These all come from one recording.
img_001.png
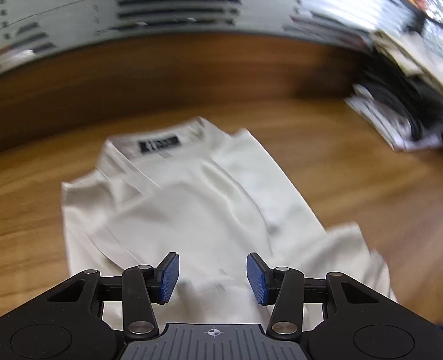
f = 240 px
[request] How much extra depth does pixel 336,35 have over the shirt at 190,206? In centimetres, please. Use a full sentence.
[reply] Compared with the shirt at 190,206, pixel 336,35 is farther from the lens by 14.1 cm.
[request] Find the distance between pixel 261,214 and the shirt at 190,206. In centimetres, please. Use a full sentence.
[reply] Pixel 261,214 and the shirt at 190,206 sit about 6.7 cm from each other.
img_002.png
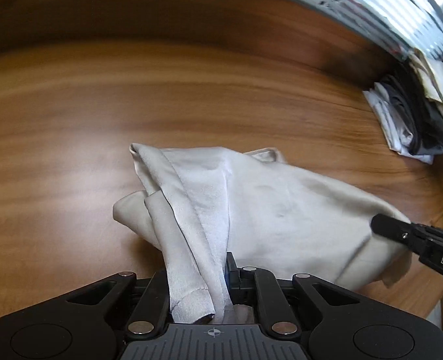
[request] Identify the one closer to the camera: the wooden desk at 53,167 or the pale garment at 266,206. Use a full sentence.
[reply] Comparing the wooden desk at 53,167 and the pale garment at 266,206, the smaller distance from the camera belongs to the pale garment.
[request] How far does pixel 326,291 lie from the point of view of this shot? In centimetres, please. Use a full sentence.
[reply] The camera is separated from pixel 326,291 by 7.4 cm.
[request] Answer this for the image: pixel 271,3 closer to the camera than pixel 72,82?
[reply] nope
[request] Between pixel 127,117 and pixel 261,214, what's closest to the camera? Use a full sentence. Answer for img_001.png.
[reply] Of pixel 127,117 and pixel 261,214, the shallower in depth is pixel 261,214.
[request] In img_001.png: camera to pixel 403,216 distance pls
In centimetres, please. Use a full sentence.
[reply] Pixel 403,216 has a depth from the camera of 25.5 cm.
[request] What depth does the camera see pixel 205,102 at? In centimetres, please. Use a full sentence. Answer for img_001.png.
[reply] Pixel 205,102 is at a depth of 36.2 cm.
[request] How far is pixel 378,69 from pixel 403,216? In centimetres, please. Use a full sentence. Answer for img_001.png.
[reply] Pixel 403,216 lies at a distance from pixel 378,69 of about 29.5 cm.
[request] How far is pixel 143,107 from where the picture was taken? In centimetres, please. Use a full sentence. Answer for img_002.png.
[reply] Pixel 143,107 sits 23.8 cm from the camera.
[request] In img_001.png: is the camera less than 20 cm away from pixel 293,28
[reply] nope
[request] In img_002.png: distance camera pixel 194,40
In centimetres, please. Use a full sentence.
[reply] Along the camera's viewing axis, pixel 194,40 is 31.7 cm out.
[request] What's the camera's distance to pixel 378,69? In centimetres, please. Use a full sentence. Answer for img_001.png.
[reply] Along the camera's viewing axis, pixel 378,69 is 37.0 cm out.
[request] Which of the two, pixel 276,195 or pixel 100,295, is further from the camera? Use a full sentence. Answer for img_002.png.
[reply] Comparing pixel 100,295 and pixel 276,195, the more distant object is pixel 276,195.
